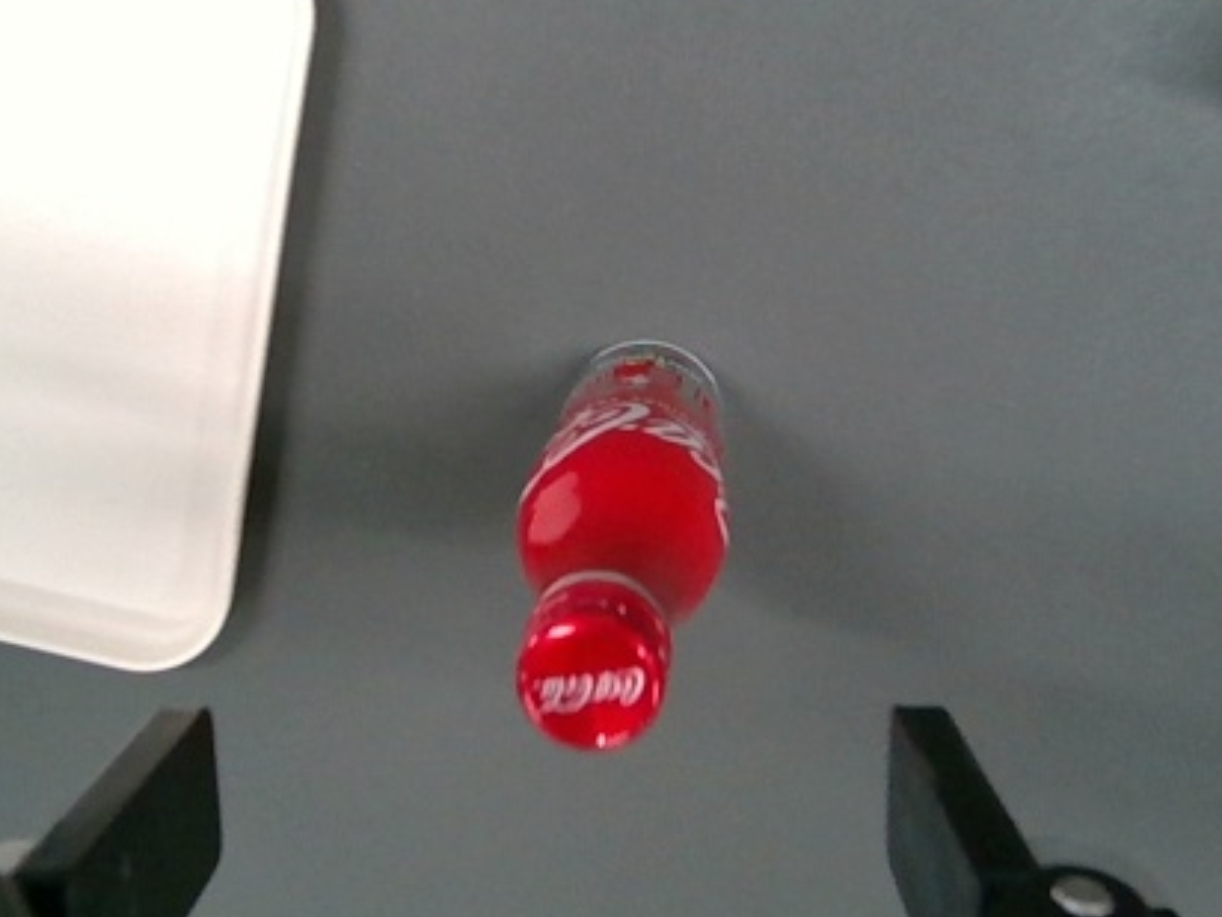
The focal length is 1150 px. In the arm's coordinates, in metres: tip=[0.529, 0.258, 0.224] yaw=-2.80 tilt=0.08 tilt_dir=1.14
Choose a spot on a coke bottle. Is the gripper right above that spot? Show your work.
Coke bottle: at (621, 500)
Going straight down, the gripper lands at: (598, 483)
Error right in the image ≈ 0.004 m
Error up in the image ≈ -0.003 m
Image right, in the arm's axes = (cos(yaw), sin(yaw)) = (cos(-2.80), sin(-2.80)) = (-0.942, -0.335)
Image up, in the arm's axes = (-sin(yaw), cos(yaw)) = (0.335, -0.942)
Move = error right × image right + error up × image up = 0.004 × (-0.942, -0.335) + (-0.003) × (0.335, -0.942) = (-0.005, 0.001) m
Goal = tip + move = (0.529, 0.258) + (-0.005, 0.001) = (0.524, 0.259) m
Length of the move = √((-0.005)² + 0.001²) = 0.005 m
Lined up (within 0.02 m)? 0.005 < 0.02, so yes
